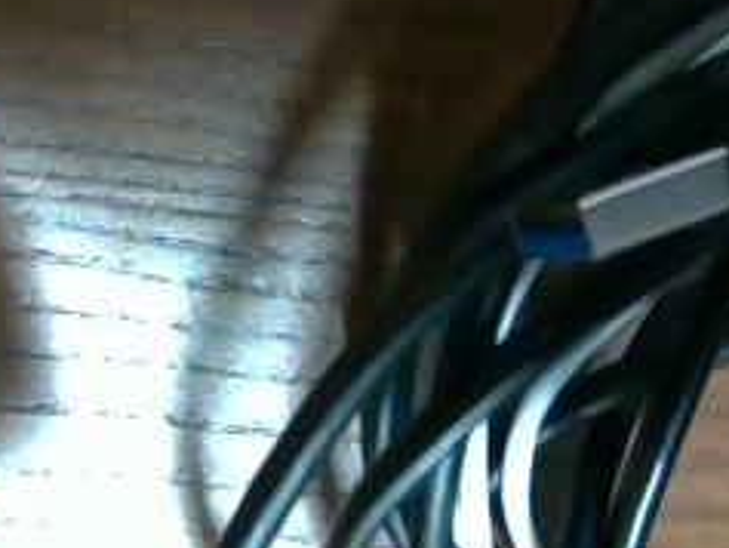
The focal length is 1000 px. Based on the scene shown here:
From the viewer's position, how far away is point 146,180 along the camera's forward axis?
0.098m

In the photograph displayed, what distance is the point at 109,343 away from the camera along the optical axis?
0.346 feet

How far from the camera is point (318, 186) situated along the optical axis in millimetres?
102

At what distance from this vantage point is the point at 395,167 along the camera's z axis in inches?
4.07

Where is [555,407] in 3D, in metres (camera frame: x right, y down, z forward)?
(0.019, 0.014, 0.103)

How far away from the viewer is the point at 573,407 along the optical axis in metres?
0.103

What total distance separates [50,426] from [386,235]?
4.2cm

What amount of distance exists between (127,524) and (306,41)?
6.1cm

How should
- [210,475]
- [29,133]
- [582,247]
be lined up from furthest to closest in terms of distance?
1. [210,475]
2. [29,133]
3. [582,247]

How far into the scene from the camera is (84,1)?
0.293ft

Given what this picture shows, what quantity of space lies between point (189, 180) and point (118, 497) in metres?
0.040

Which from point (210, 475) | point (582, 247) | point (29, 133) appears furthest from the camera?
point (210, 475)

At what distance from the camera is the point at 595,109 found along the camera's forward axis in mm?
85

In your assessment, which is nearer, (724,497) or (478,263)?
(478,263)

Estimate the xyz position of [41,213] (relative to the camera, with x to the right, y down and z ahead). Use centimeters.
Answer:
(-3.2, -0.6, 9.7)

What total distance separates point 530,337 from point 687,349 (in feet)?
0.060

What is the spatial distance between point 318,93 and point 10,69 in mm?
29

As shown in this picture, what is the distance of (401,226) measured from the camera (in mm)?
107

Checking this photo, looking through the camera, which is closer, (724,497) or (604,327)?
(604,327)

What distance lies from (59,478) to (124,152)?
40 mm

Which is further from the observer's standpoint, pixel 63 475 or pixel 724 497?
pixel 724 497

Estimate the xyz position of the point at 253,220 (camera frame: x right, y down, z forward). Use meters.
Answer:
(-0.012, -0.005, 0.103)

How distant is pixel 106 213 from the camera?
9.9 centimetres
